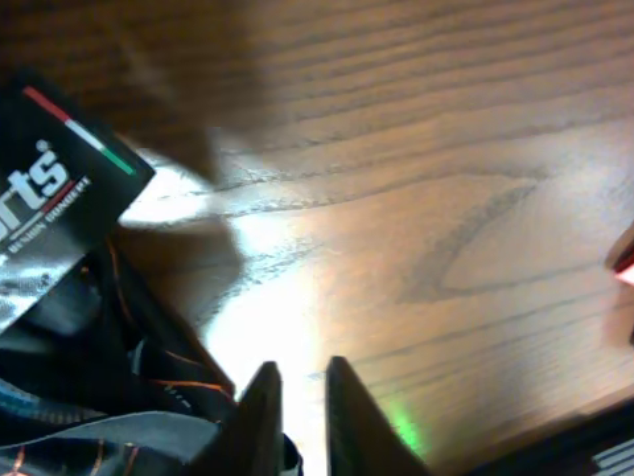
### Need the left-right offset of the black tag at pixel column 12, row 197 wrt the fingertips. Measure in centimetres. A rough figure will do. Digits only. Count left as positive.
+5

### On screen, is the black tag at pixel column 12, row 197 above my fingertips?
yes

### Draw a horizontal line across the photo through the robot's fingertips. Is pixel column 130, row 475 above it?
no

